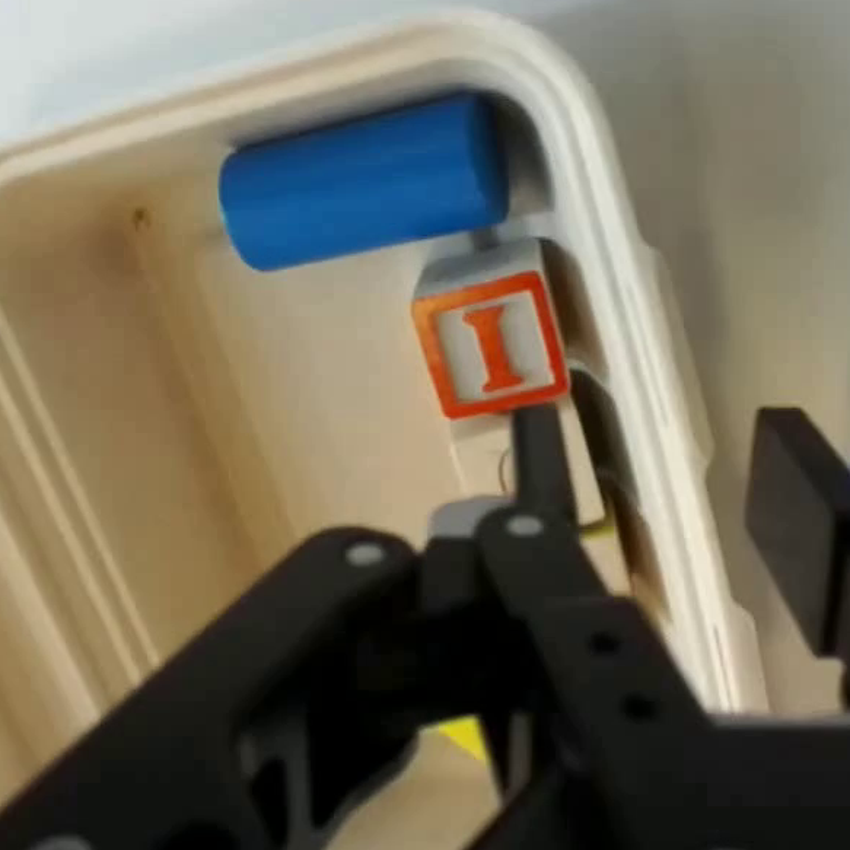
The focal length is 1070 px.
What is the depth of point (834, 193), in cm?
23.9
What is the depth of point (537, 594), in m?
0.11
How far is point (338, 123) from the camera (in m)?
0.22
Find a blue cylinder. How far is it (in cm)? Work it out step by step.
Location: (388, 180)
Edges: (224, 213), (500, 154)
Size in pixels = sqrt((500 - 224)**2 + (213 - 154)**2) = 282 px
Physical size ~ 5.9 cm
Distance from the camera = focal length * physical size / size in pixels = 1070 * 5.9 / 282 = 22.4 cm
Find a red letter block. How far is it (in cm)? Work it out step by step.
Location: (480, 299)
Edges: (471, 254), (504, 410)
Size in pixels = sqrt((504 - 471)**2 + (410 - 254)**2) = 159 px
Physical size ~ 3.7 cm
Distance from the camera = focal length * physical size / size in pixels = 1070 * 3.7 / 159 = 24.9 cm
